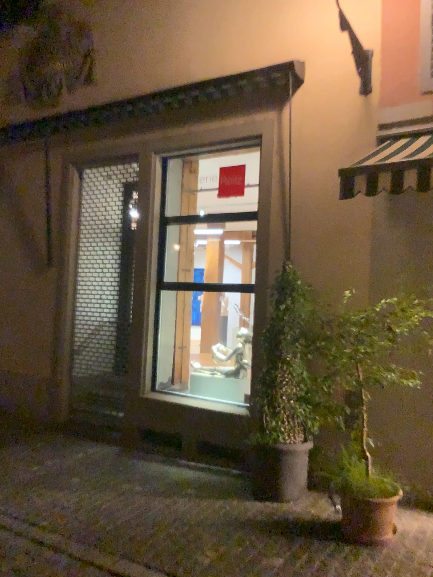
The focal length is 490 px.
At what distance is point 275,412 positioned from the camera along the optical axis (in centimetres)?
453

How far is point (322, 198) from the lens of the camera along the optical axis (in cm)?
498

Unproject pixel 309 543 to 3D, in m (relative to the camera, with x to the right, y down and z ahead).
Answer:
(0.69, 1.93, 3.58)

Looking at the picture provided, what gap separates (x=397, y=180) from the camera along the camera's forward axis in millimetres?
3240

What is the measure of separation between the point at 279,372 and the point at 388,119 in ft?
8.66

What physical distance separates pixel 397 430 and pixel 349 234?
1882 millimetres

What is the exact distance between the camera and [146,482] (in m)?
4.77

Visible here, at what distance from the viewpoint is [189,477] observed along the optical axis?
191 inches

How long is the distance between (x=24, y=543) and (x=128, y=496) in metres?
1.06

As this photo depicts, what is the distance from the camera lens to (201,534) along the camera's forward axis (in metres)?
3.71

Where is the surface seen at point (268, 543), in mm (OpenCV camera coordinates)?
(390, 1930, 3586)

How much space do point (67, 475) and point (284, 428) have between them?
231 centimetres

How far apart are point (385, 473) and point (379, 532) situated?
99cm

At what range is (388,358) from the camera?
3.75m

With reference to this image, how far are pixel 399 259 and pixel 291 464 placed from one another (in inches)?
83.2

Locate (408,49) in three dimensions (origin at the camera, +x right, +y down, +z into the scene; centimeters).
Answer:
(174, -210, 438)

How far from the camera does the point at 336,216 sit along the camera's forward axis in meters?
4.84

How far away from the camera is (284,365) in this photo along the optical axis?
175 inches
